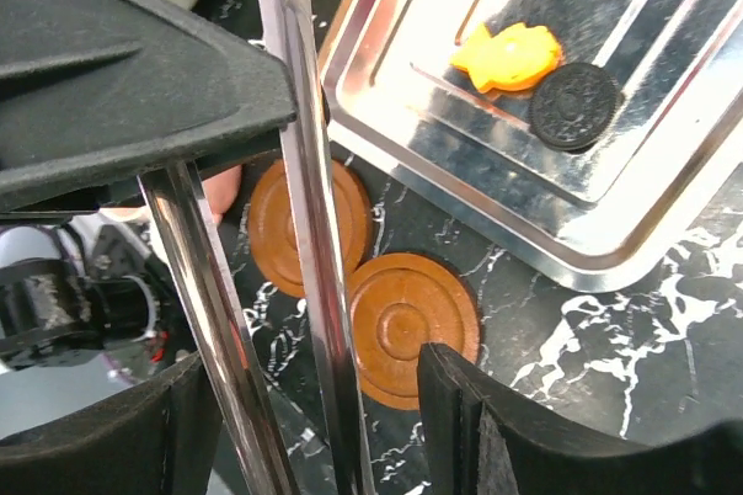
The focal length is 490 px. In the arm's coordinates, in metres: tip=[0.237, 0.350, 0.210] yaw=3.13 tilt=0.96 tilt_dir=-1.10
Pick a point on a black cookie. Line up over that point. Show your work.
Black cookie: at (575, 101)
Where the gripper would land: (323, 350)
Error right in the image ≈ 0.048 m
Error up in the image ≈ 0.116 m
Image right, in the arm's axes = (cos(yaw), sin(yaw)) = (cos(3.13), sin(3.13)) = (-1.000, 0.012)
Image up, in the arm's axes = (-sin(yaw), cos(yaw)) = (-0.012, -1.000)
Move = error right × image right + error up × image up = 0.048 × (-1.000, 0.012) + 0.116 × (-0.012, -1.000) = (-0.049, -0.115) m
New position = tip + move = (0.237, 0.350) + (-0.049, -0.115) = (0.188, 0.235) m
Length of the move = √((-0.049)² + (-0.115)²) = 0.125 m
Lined up to begin with (within 0.02 m)? 0.125 ≥ 0.02, so no
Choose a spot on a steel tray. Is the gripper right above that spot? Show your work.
Steel tray: at (593, 217)
Where the gripper would land: (323, 350)
Error right in the image ≈ 0.057 m
Error up in the image ≈ 0.054 m
Image right, in the arm's axes = (cos(yaw), sin(yaw)) = (cos(3.13), sin(3.13)) = (-1.000, 0.012)
Image up, in the arm's axes = (-sin(yaw), cos(yaw)) = (-0.012, -1.000)
Move = error right × image right + error up × image up = 0.057 × (-1.000, 0.012) + 0.054 × (-0.012, -1.000) = (-0.058, -0.053) m
New position = tip + move = (0.237, 0.350) + (-0.058, -0.053) = (0.179, 0.297) m
Length of the move = √((-0.058)² + (-0.053)²) = 0.079 m
Lined up (within 0.02 m)? 0.079 ≥ 0.02, so no
